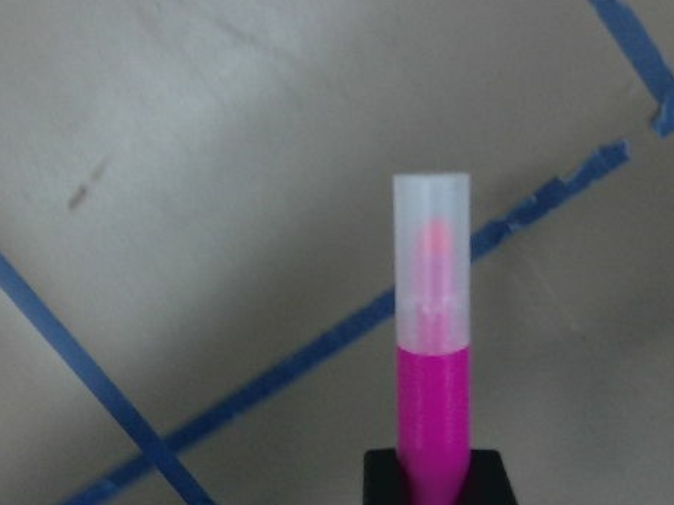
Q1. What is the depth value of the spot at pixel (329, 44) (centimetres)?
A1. about 24.0 centimetres

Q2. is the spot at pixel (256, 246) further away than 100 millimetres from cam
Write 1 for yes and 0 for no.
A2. 1

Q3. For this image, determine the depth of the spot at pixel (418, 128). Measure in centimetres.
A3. about 24.2 centimetres

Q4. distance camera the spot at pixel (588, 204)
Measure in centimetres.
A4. about 24.1 centimetres

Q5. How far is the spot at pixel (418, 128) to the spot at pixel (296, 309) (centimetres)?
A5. about 8.4 centimetres

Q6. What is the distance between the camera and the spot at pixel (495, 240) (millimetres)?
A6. about 248 millimetres

